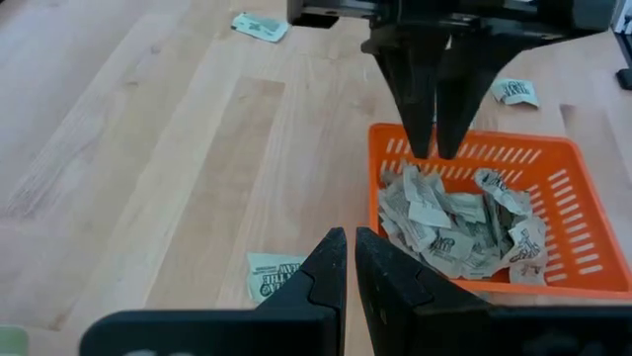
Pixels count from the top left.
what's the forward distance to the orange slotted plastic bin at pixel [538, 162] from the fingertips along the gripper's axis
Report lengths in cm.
13.9cm
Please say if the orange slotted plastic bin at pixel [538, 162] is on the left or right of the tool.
Right
